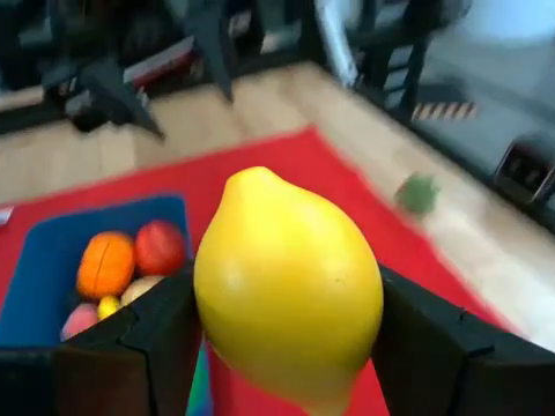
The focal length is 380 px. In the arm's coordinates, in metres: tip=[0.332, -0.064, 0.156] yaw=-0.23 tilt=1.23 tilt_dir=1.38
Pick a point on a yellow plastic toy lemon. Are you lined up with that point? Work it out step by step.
Yellow plastic toy lemon: at (289, 296)
Where the gripper would land if it went straight down: (283, 277)
Gap right in the image ≈ 0.002 m
Gap up in the image ≈ -0.024 m
Image right, in the arm's axes = (cos(yaw), sin(yaw)) = (cos(-0.23), sin(-0.23)) = (0.974, -0.228)
Image up, in the arm's axes = (-sin(yaw), cos(yaw)) = (0.228, 0.974)
Move = gap right × image right + gap up × image up = 0.002 × (0.974, -0.228) + (-0.024) × (0.228, 0.974) = (-0.004, -0.024) m
Goal = tip + move = (0.332, -0.064) + (-0.004, -0.024) = (0.328, -0.088) m
Length of the move = √((-0.004)² + (-0.024)²) = 0.024 m
Lined up (within 0.02 m)? 0.024 ≥ 0.02, so no
